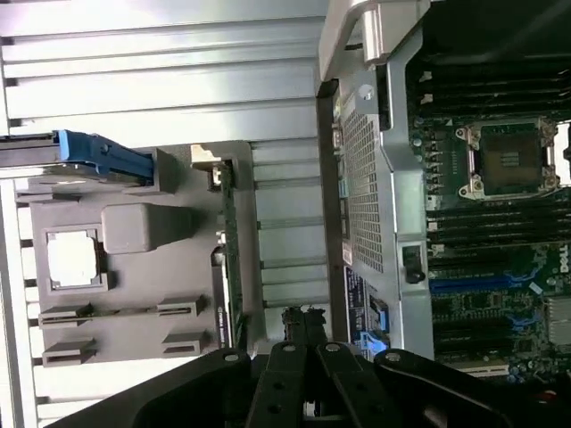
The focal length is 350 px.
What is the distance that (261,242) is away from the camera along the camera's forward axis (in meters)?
0.348

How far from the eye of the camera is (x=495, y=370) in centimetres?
32.4

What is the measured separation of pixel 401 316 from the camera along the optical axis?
0.182 meters

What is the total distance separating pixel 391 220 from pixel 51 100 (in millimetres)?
349

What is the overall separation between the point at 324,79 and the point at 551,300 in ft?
0.966

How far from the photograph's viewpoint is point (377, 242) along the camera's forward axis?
21.3cm

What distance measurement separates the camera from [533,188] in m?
0.329

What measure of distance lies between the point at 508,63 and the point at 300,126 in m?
0.203

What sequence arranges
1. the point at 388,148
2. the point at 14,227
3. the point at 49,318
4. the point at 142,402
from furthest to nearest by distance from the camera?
the point at 14,227, the point at 49,318, the point at 388,148, the point at 142,402

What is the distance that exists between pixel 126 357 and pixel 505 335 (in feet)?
1.212

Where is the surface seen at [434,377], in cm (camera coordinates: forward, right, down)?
(9.1, 3.9, 4.2)

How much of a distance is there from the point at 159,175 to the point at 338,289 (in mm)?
193

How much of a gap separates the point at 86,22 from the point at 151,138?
13.0 centimetres

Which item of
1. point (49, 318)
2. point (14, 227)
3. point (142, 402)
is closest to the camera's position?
point (142, 402)

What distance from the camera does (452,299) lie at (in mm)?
333

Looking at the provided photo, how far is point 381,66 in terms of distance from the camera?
0.636ft

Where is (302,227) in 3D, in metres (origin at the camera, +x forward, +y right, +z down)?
(0.346, 0.017, 0.009)

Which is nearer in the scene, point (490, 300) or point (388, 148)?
point (388, 148)

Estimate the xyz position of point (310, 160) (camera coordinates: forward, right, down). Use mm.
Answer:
(344, 25, -57)

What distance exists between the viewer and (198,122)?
1.126 feet

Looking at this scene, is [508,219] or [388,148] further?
[508,219]

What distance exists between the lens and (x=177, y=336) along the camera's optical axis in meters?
0.335
